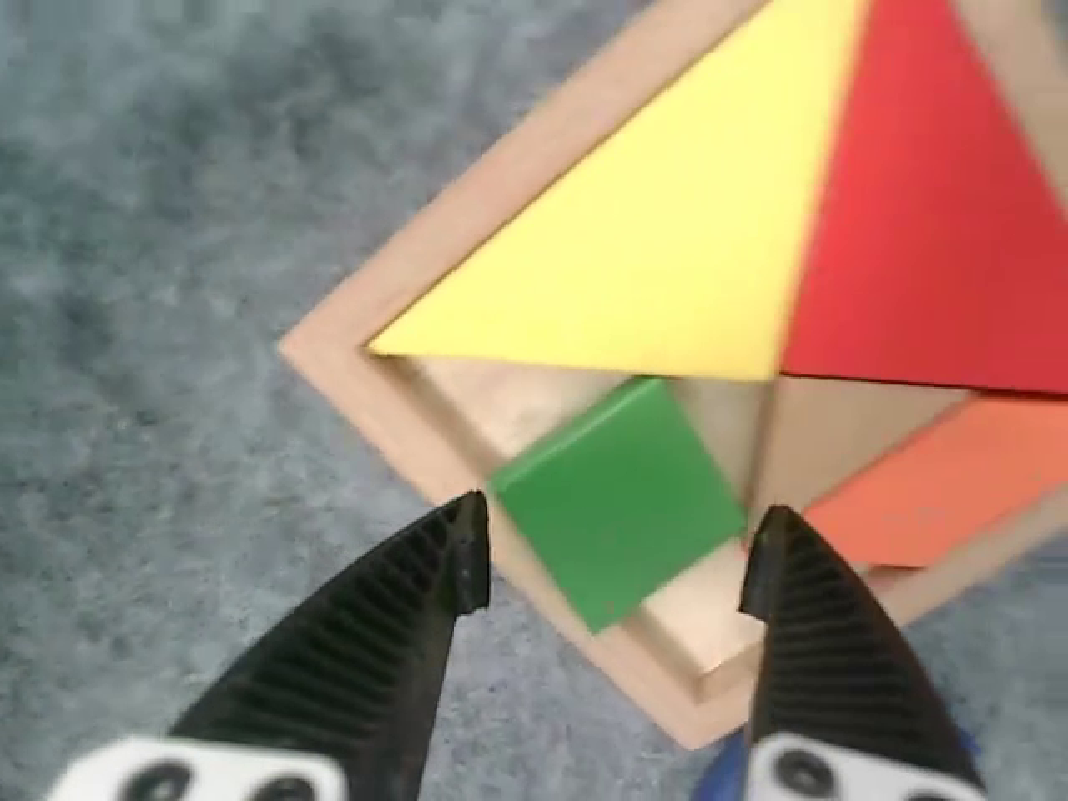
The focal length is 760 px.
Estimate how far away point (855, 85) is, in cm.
11.4
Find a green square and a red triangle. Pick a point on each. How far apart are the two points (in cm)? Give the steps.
Green square: at (618, 491), depth ≈ 13.8 cm
Red triangle: at (935, 234), depth ≈ 12.2 cm
Gap across the image ≈ 6.5 cm
Depth gap = 13.8 - 12.2 = 1.6 cm
Distance = sqrt(gap across the image^2 + depth gap^2) = sqrt(6.5^2 + 1.6^2) = 6.7 cm
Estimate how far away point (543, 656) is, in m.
0.165
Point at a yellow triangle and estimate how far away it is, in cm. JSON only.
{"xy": [668, 251], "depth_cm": 12.3}
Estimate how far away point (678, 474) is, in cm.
13.7
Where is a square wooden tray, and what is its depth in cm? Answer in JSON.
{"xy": [486, 176], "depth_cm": 11.9}
